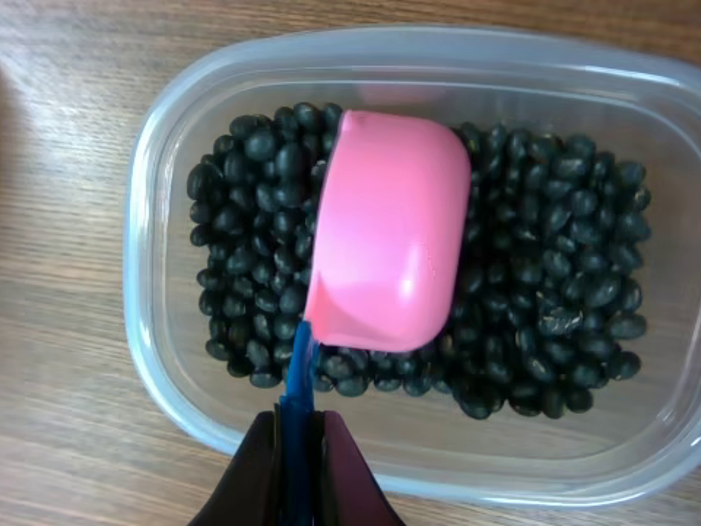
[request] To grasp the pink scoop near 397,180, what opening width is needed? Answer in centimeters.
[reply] 4 centimeters
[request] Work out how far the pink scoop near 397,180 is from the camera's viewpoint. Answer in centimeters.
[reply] 13 centimeters
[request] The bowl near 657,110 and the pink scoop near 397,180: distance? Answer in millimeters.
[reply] 62 millimeters
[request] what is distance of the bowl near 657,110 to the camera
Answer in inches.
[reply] 4 inches
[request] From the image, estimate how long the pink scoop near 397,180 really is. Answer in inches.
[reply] 3 inches
